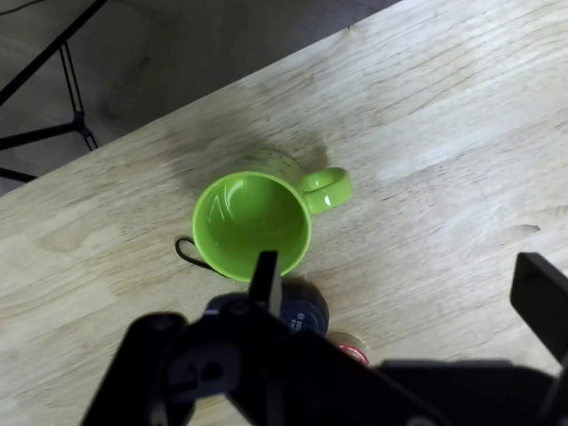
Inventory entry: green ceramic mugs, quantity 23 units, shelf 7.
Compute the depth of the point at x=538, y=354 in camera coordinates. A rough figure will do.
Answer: 0.44 m
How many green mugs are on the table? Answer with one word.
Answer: One
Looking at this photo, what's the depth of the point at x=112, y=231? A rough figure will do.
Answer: 0.43 m
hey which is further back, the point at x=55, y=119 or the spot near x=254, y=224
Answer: The point at x=55, y=119
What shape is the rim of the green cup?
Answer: Round, like a circle
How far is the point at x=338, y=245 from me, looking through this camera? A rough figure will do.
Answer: 0.42 m
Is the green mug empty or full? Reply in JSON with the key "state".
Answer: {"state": "empty"}
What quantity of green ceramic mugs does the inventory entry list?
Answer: 23 units
